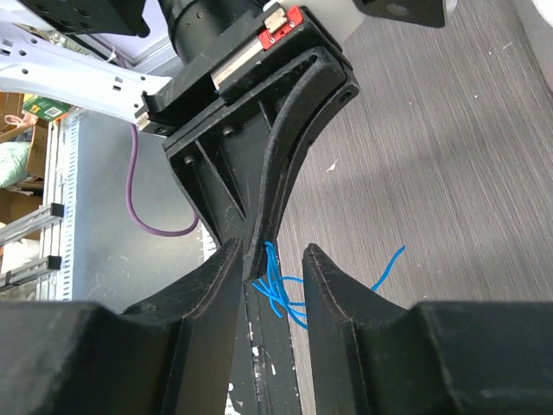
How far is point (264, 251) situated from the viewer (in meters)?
0.181

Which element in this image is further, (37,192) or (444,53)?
(37,192)

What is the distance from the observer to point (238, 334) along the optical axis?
471 millimetres

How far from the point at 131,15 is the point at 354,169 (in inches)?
12.37

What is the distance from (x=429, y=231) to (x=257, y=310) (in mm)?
246

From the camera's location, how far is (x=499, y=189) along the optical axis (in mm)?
361

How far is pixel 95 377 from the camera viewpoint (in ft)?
0.115

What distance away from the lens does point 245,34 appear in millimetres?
141

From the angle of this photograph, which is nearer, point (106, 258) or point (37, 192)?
point (106, 258)

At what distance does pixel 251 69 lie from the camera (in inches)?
5.64

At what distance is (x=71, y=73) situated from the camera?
360 millimetres

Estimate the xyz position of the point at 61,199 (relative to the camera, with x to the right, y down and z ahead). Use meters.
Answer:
(-0.480, -0.018, 0.745)

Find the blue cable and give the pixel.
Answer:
(275, 289)

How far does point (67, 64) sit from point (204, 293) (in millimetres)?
383

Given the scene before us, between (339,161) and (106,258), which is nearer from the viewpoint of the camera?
(339,161)

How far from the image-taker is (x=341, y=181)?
1.476 ft

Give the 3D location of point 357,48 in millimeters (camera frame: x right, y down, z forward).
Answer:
(114, -226, 481)

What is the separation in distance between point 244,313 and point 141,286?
8.47 inches
